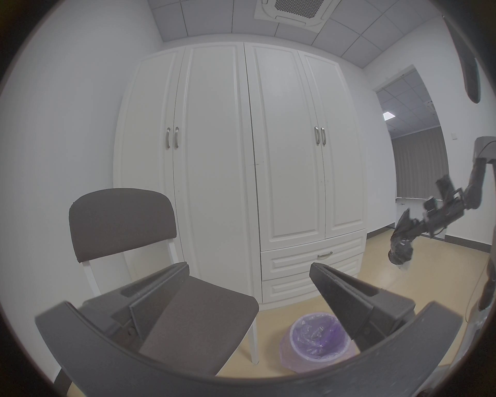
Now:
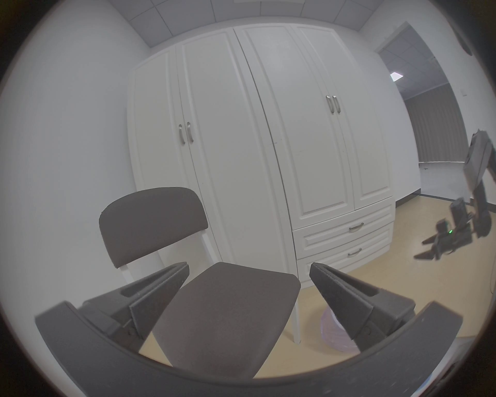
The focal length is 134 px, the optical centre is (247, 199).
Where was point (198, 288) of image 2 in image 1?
hidden
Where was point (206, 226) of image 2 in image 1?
[175, 235]
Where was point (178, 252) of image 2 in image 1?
[144, 256]
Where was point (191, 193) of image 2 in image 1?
[165, 199]
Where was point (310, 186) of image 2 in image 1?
[284, 211]
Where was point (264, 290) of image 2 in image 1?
[221, 309]
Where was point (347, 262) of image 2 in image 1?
[311, 288]
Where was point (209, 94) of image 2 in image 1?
[203, 104]
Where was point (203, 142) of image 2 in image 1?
[187, 150]
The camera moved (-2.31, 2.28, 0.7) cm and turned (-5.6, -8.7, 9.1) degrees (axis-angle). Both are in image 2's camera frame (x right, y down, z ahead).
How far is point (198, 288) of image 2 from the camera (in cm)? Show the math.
In image 1: hidden, so can't triangulate
Depth by eye: about 39.1 cm
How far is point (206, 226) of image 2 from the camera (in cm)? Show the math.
In image 1: (175, 235)
Lens distortion: too large to triangulate
Depth by eye: about 55.4 cm
